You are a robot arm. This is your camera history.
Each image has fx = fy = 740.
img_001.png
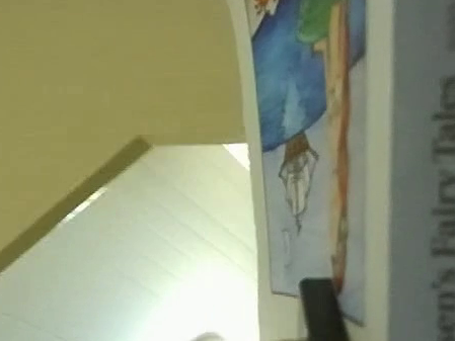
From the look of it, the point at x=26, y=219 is 94.9 cm from the camera.
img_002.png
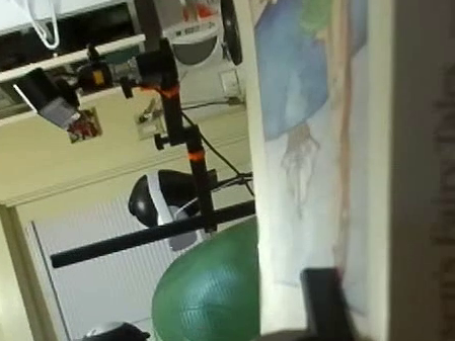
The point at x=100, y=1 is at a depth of 235.8 cm.
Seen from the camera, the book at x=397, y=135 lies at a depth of 9.8 cm.
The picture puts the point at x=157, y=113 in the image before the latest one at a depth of 92.3 cm.
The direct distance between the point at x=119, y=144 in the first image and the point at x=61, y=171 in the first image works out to 9.0 cm.
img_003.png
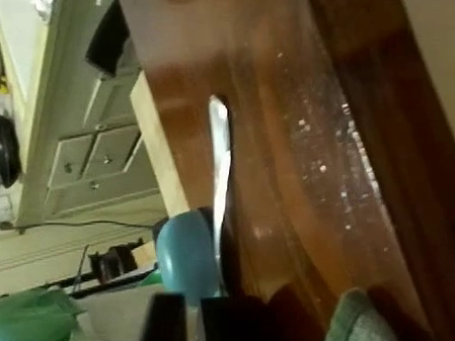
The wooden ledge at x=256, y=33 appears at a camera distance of 41.3 cm.
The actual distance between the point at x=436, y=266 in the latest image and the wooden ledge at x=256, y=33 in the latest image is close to 16.5 cm.
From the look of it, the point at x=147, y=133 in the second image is 295.0 cm from the camera.
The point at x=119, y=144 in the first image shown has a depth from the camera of 93.2 cm.
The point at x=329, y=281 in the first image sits 15.1 cm from the camera.
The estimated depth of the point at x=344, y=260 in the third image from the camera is 36.8 cm.
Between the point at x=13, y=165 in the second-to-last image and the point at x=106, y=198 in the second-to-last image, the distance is 39.0 cm.
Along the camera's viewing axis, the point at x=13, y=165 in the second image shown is 298.2 cm out.
